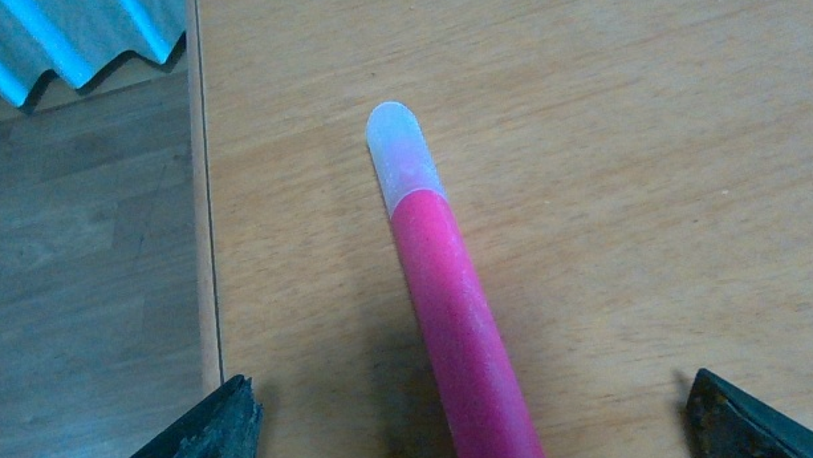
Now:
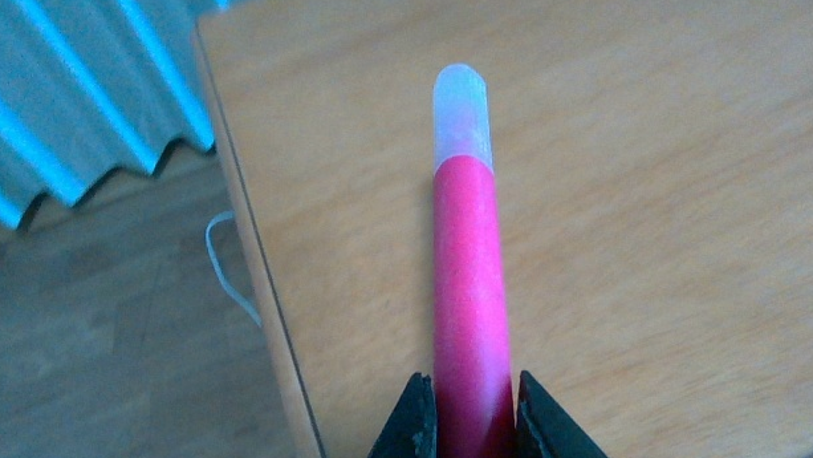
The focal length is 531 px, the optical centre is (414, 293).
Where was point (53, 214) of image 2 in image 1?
[60, 96]
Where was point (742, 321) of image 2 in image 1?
[789, 381]
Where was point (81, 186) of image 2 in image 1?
[90, 70]
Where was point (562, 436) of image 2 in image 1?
on the gripper
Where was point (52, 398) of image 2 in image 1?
[48, 289]
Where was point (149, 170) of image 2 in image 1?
[161, 60]
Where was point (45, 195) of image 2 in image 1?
[53, 76]
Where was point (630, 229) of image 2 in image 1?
[664, 227]
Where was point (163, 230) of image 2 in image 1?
[172, 127]
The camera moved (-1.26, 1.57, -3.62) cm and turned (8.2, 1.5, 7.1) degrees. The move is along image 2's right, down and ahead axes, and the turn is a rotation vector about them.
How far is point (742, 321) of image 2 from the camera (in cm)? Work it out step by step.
In image 1: (789, 381)
Lens distortion: small
Corrected for the turn = (789, 381) rotated by (-8.2, -1.5, -7.1) degrees = (791, 411)
Disparity in y = 411 - 321 = 90 px
Pixels from centre = 411 - 293 = 118 px
Depth = (focal length * move down - pixels from centre * move ahead) / disparity = (531 * 1.57 - 118 * (-3.62)) / 90 = (833.67 - (-427.16)) / 90 = 1260.83 / 90 = 14.0 cm
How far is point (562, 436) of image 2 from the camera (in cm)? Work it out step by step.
In image 1: it moves with the camera, so can't triangulate
Estimated depth: about 8.0 cm
